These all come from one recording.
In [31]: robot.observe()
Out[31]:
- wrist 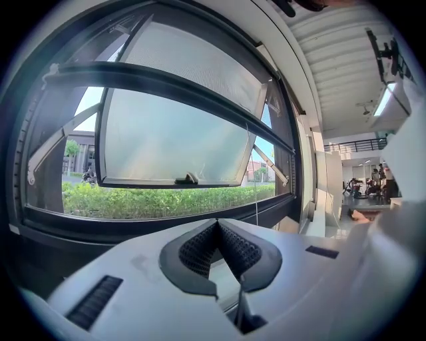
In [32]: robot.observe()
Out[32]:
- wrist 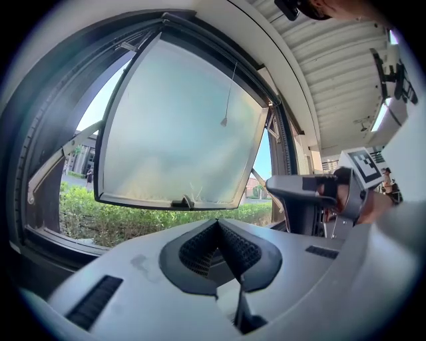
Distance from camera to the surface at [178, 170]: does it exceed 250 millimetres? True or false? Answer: true
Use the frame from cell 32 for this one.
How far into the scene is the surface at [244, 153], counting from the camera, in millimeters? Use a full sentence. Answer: The camera is separated from the surface at [244, 153] by 636 millimetres.
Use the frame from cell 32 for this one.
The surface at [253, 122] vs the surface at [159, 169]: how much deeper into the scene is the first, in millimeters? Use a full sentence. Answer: Along the viewing axis, the surface at [253, 122] lies beyond the surface at [159, 169] by 214 millimetres.
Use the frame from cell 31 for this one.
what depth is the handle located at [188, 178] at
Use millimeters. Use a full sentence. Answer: From the lens, the handle located at [188, 178] is about 480 millimetres away.
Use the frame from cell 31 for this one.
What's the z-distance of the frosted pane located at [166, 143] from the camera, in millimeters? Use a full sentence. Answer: Looking through the camera, the frosted pane located at [166, 143] is about 406 millimetres away.
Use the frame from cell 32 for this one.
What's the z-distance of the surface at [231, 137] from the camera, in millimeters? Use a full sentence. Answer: The depth of the surface at [231, 137] is 565 millimetres.
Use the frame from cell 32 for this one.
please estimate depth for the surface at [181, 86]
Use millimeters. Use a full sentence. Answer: The surface at [181, 86] sits 360 millimetres from the camera.
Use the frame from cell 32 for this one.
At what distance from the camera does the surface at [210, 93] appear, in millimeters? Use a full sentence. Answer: Relative to the camera, the surface at [210, 93] sits at a depth of 432 millimetres.
